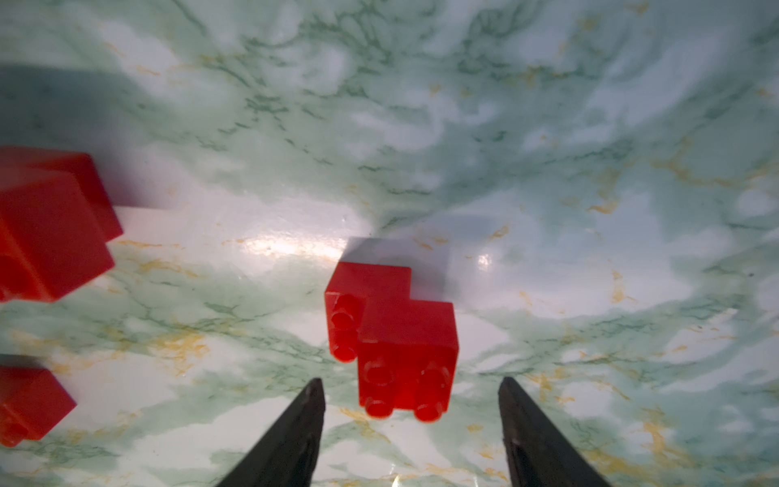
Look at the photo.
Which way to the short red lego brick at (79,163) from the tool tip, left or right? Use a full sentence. To grasp the short red lego brick at (79,163), the jaws have to slide left.
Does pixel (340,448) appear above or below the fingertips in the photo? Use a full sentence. Pixel (340,448) appears below the fingertips in the photo.
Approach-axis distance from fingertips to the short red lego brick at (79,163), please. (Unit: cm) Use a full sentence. The remaining forward travel before the fingers are even with the short red lego brick at (79,163) is 3.2 centimetres.
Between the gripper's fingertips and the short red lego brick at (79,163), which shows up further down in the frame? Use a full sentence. In the frame, the gripper's fingertips appear further down.
